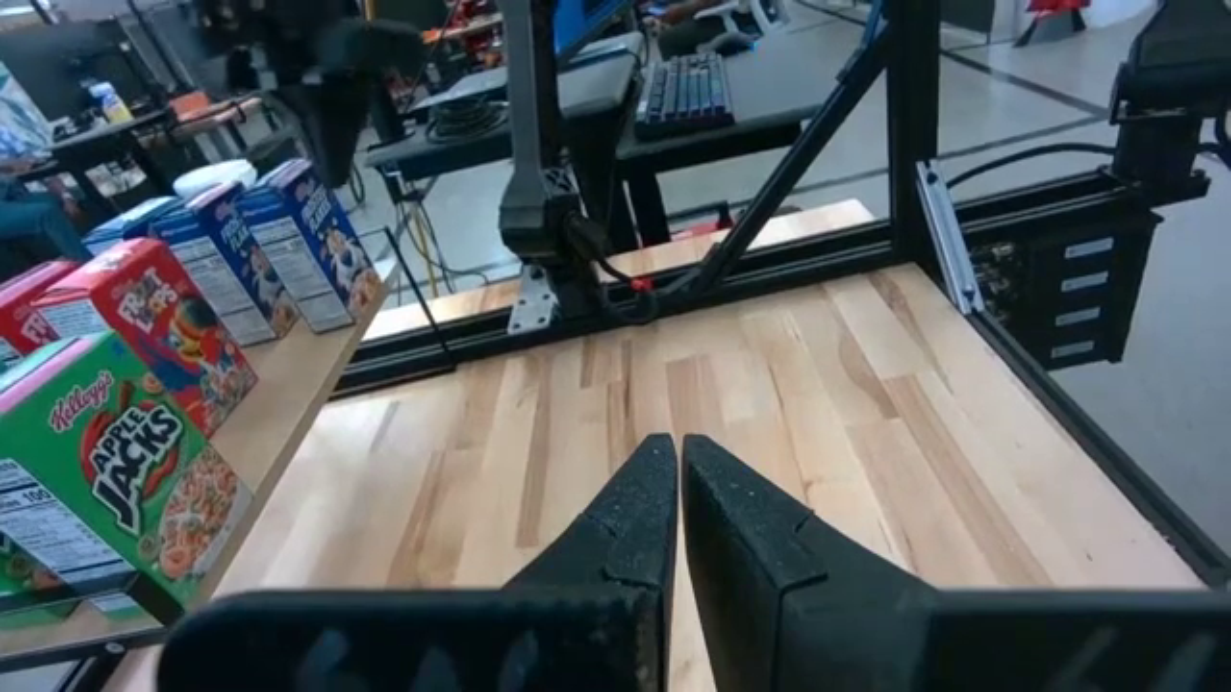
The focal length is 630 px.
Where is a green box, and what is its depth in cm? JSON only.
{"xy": [125, 498], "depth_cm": 27.9}
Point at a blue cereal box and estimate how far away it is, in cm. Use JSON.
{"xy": [202, 229], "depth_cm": 47.7}
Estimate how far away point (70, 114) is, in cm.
338.6
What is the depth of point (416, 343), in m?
0.741
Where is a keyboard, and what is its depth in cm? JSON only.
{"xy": [685, 95], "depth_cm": 107.6}
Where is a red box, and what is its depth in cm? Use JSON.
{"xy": [129, 295], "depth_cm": 38.5}
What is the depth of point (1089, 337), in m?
0.687
